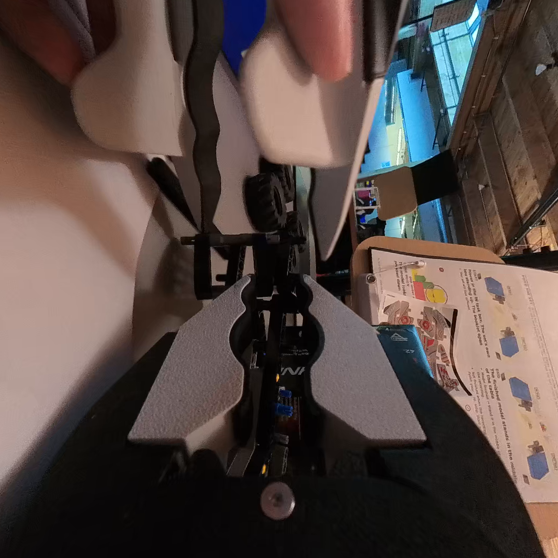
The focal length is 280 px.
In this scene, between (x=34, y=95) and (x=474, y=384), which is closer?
(x=34, y=95)

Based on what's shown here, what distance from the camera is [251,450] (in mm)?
133

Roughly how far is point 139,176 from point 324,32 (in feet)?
0.347

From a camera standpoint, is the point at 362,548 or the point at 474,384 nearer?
the point at 362,548

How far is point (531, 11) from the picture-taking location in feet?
14.320

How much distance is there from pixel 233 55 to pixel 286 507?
1.051 ft

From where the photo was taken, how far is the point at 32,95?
100 mm

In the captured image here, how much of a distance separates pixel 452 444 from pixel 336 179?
0.088 m

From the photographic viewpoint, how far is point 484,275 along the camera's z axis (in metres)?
0.392

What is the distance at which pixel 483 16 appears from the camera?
14.167 feet

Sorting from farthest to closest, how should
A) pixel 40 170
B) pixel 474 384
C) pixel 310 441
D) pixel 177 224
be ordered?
pixel 474 384
pixel 177 224
pixel 40 170
pixel 310 441

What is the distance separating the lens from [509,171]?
5211mm

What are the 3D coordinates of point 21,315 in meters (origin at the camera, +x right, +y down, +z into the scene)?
(-0.078, 0.011, 0.085)

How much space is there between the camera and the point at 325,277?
0.831 meters

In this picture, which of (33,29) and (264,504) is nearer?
(264,504)

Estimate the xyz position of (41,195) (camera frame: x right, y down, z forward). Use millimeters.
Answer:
(-79, -27, 97)

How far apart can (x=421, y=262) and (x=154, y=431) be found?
38.2 centimetres

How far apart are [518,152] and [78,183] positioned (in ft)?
21.535

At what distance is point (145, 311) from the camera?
134 mm

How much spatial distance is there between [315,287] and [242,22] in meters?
0.236

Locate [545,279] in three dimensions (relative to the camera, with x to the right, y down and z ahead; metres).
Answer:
(0.382, 0.004, 0.412)

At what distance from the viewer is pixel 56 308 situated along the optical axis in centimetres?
9.5

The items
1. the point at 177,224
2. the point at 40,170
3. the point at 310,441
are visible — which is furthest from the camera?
the point at 177,224
